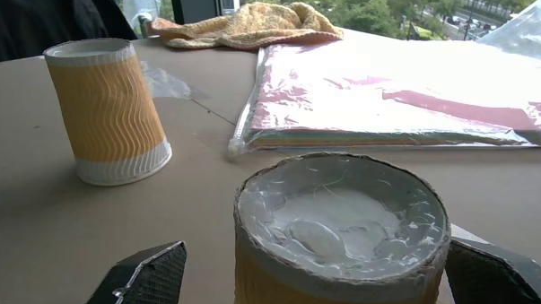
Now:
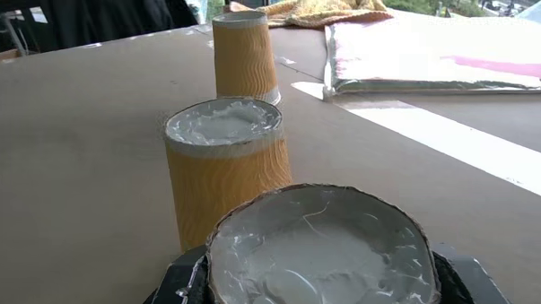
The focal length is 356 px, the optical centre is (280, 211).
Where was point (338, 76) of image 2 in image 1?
[253, 124]
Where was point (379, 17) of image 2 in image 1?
[323, 39]
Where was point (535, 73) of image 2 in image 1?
[508, 122]
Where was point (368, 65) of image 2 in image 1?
[296, 107]
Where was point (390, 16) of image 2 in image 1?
[336, 38]
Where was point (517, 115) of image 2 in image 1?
[487, 187]
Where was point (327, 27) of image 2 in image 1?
[261, 50]
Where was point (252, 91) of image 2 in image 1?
[116, 154]
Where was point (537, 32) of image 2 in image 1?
[503, 63]
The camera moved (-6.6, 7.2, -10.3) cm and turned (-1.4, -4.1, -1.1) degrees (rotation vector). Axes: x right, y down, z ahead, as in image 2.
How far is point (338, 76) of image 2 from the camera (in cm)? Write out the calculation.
Same point in image 1: (253, 124)
Lens distortion: small
Without the rotation = (253, 124) rotated by (1.4, 4.1, 1.1) degrees = (280, 115)
Shift in x = 280 - 338 = -58 px
Pixels from centre = 280 - 280 = 0 px
Depth = (focal length * move right - pixels from centre * move ahead) / shift = (356 * (-6.6) - 0 * (-10.3)) / (-58) = (-2349.6 - 0) / (-58) = -2349.6 / (-58) = 40.5 cm
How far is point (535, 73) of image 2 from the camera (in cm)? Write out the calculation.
Same point in image 1: (508, 122)
Lens distortion: small
Without the rotation = (508, 122) rotated by (1.4, 4.1, 1.1) degrees = (549, 113)
Shift in y = 113 - 73 = 40 px
Pixels from centre = 113 - 211 = -98 px
Depth = (focal length * move down - pixels from centre * move ahead) / shift = (356 * 7.2 - (-98) * (-10.3)) / 40 = (2563.2 - 1009.4) / 40 = 1553.8 / 40 = 38.8 cm
